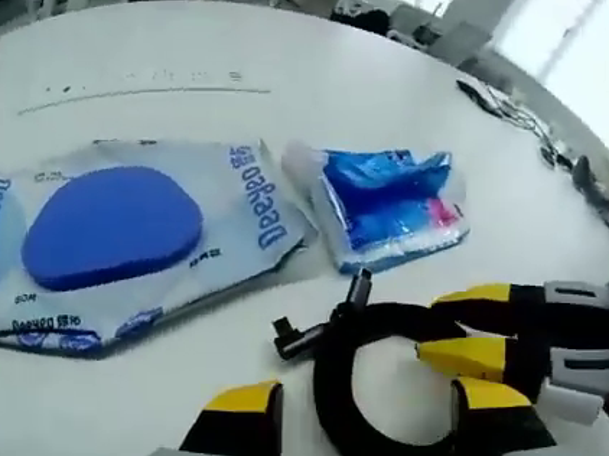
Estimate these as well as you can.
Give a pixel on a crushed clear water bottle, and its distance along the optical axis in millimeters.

This image doesn't seem to have a crushed clear water bottle in it.

Is point <227, 158> further away from the camera than point <250, 57>? Return a boolean.

False

Depth to the white table at <155, 58>, please. Use millimeters.

306 mm

How much distance separates the camera from point <146, 357>? Use millimeters.

115 mm

Is a blue plastic pouch in the frame? Return a boolean.

True

